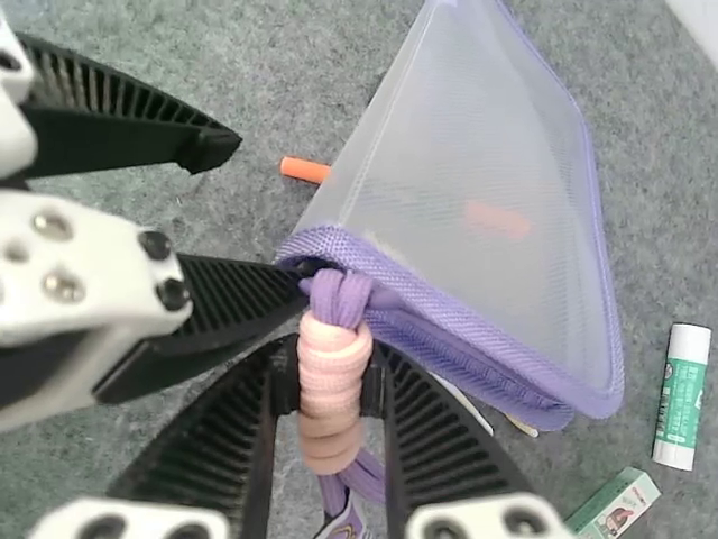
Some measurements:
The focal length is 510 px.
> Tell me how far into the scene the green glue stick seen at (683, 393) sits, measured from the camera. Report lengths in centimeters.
It's 28.9 cm away.
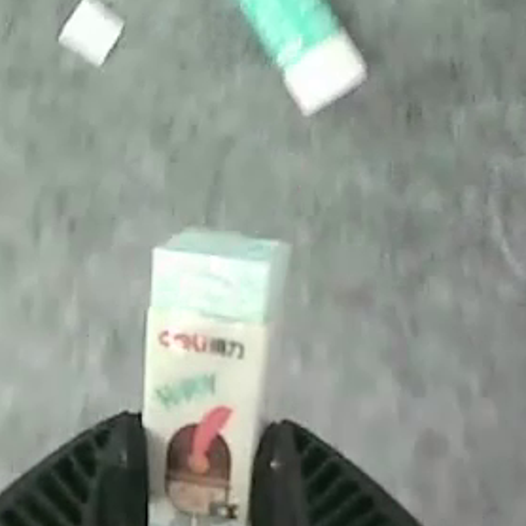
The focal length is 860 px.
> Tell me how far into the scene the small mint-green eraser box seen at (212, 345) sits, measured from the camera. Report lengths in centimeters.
It's 12.2 cm away.
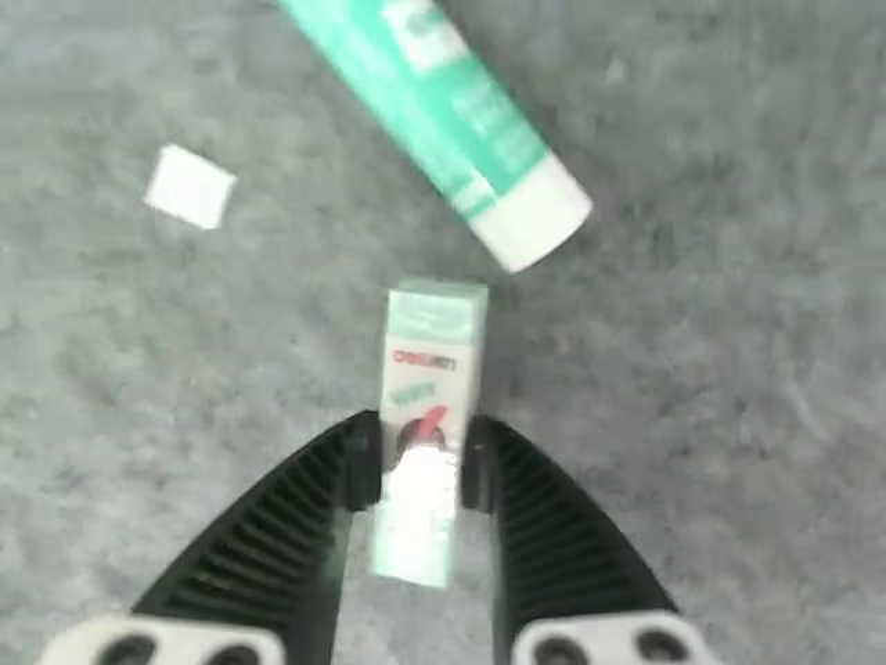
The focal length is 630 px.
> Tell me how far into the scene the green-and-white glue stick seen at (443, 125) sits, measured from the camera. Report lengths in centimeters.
It's 11.3 cm away.
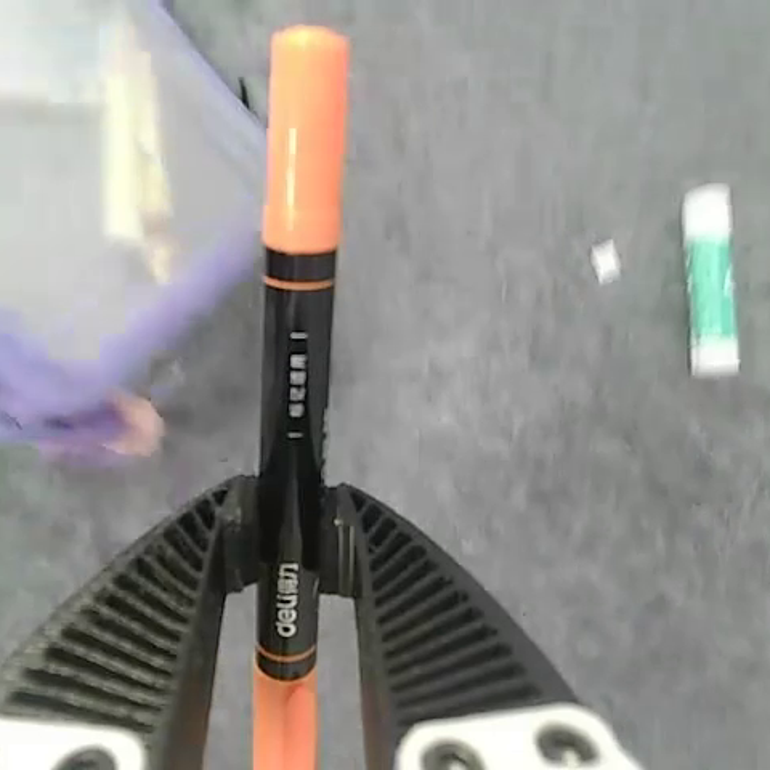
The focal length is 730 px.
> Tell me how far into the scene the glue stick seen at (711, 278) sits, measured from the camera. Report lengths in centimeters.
It's 32.8 cm away.
